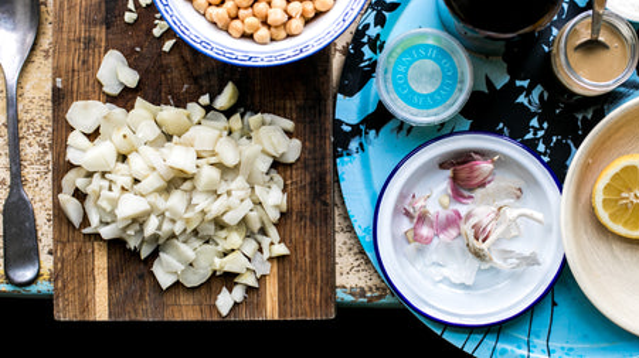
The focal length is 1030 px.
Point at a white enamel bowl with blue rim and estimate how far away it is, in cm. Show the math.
Location: (488, 282)
Opposite edges: (456, 132), (482, 326)
Size in the image = √((482 - 456)² + (326 - 132)²) = 196 px
Actual size ≈ 13.4 cm
Distance from the camera = focal length · actual size / size in the image = 1030 · 13.4 / 196 = 70.4 cm
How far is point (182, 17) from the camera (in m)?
0.672
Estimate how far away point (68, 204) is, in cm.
70.8
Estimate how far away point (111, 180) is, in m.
0.701
